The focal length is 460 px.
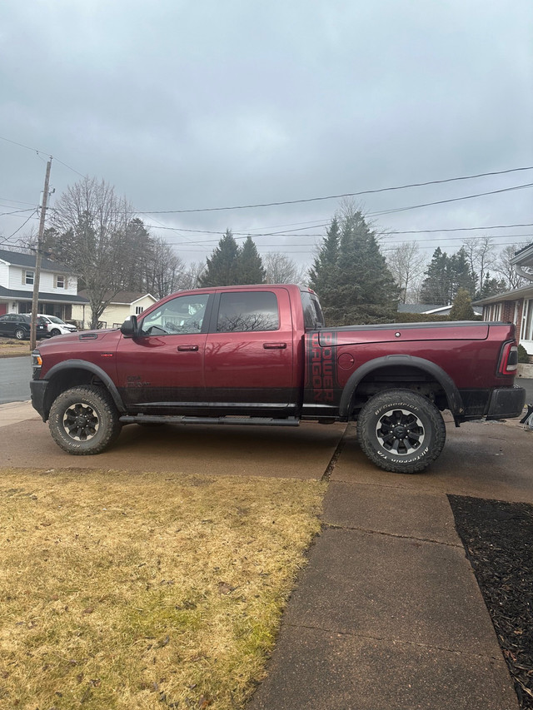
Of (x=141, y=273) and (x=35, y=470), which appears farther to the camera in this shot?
(x=141, y=273)

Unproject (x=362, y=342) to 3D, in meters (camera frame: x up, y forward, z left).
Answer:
(0.13, 4.71, -0.99)

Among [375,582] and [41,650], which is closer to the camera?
[41,650]

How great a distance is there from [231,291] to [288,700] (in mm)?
4094

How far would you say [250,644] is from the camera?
213 centimetres

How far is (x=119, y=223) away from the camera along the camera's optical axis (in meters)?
28.6

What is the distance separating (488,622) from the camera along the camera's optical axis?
231cm

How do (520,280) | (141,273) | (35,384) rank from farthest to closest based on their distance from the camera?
1. (520,280)
2. (141,273)
3. (35,384)

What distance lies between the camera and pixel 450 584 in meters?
2.65

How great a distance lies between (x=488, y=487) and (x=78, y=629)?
12.1ft

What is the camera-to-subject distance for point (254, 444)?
599 cm

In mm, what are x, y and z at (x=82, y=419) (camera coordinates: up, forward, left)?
(-758, 5410, 2170)

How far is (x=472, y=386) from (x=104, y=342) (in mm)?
4058

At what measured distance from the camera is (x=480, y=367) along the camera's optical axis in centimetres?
448

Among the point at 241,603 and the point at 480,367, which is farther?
the point at 480,367

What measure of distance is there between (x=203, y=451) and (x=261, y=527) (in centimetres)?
236

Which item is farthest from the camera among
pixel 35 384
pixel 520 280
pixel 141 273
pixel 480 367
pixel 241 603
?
pixel 520 280

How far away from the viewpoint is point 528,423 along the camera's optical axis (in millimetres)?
6977

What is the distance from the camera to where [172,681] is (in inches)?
75.1

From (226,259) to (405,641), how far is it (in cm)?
5315

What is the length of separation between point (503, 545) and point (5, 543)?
3395 mm

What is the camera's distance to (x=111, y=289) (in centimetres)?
3019

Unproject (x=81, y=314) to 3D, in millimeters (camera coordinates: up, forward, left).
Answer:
(4134, 46375, 18772)
